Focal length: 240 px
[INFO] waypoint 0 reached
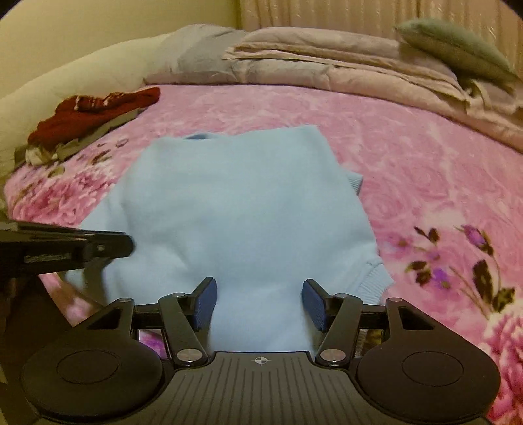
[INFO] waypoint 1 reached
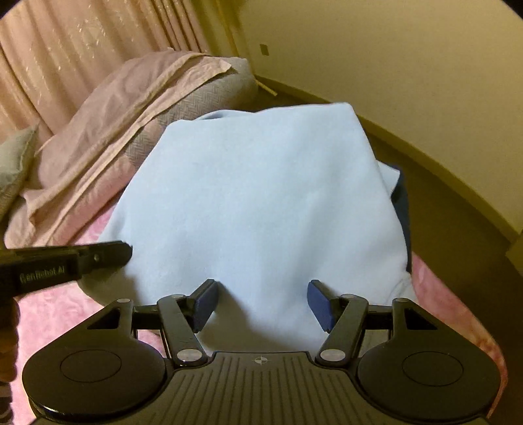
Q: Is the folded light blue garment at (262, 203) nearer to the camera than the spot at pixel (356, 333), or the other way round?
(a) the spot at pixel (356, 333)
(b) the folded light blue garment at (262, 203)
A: a
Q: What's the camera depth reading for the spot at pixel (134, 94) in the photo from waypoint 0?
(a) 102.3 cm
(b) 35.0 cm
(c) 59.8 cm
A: c
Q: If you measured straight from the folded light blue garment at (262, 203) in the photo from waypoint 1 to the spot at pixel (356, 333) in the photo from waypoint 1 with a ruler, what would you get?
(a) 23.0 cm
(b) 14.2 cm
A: b
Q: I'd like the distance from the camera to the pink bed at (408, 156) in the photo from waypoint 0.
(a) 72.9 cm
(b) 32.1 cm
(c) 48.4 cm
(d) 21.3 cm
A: b
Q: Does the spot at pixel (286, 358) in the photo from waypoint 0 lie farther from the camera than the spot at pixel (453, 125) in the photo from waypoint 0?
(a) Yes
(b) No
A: b
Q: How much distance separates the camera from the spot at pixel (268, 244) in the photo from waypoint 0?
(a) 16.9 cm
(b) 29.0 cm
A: a
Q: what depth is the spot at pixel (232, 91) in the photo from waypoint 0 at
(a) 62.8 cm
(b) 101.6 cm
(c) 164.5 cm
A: a
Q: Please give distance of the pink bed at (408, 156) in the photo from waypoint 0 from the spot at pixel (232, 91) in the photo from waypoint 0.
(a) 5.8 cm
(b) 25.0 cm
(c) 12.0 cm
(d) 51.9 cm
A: d
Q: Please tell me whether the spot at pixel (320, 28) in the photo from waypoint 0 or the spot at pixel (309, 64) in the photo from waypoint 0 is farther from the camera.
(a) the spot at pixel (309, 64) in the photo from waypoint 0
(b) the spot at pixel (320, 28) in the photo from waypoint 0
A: b
